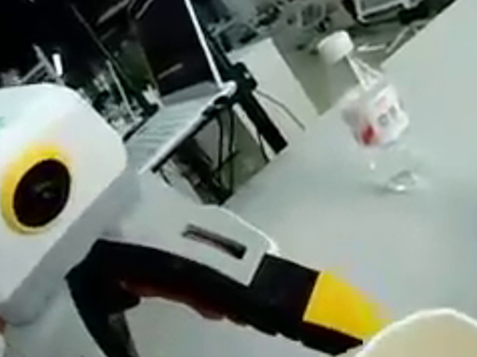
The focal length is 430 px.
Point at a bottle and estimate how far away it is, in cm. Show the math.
Pixel: (361, 95)
Edges: (347, 124), (397, 98)
Apparent size = sqrt((397 - 347)**2 + (124 - 98)**2) = 56 px
Physical size ~ 5.5 cm
Distance = focal length * physical size / apparent size = 430 * 5.5 / 56 = 42.2 cm
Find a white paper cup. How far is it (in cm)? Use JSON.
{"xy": [437, 355], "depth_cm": 11.2}
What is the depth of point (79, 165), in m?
0.119
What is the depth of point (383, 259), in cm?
37.4
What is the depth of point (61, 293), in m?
0.134
